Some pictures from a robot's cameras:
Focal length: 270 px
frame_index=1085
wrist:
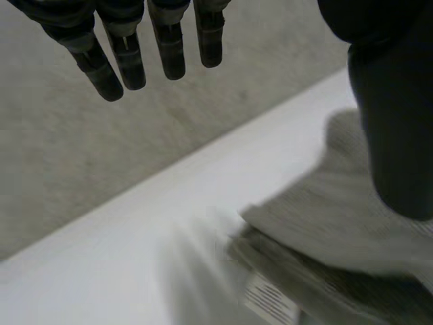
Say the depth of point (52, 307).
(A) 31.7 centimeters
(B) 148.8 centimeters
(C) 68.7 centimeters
(A) 31.7 centimeters

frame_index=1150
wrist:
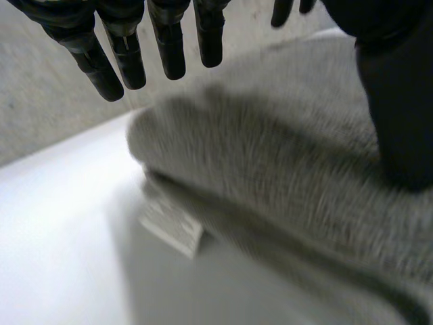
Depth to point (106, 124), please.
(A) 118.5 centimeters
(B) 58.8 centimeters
(B) 58.8 centimeters

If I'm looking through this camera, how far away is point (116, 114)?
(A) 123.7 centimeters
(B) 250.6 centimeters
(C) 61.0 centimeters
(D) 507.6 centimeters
(C) 61.0 centimeters

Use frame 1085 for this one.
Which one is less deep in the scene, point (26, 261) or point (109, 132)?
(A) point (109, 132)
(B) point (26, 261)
(B) point (26, 261)

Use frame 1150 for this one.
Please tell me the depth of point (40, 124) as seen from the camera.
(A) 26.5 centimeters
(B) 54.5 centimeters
(B) 54.5 centimeters

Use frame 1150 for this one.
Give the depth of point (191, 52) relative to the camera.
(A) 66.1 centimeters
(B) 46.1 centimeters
(A) 66.1 centimeters

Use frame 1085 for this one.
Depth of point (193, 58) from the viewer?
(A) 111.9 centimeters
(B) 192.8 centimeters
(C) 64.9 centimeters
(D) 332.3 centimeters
(C) 64.9 centimeters

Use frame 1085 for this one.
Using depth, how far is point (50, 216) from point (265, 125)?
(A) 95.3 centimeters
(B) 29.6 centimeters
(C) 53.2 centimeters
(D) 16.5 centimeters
(C) 53.2 centimeters

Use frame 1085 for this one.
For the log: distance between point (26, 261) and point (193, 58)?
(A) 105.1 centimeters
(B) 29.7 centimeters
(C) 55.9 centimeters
(C) 55.9 centimeters

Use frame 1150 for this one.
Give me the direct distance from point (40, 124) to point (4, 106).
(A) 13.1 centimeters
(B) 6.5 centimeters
(B) 6.5 centimeters

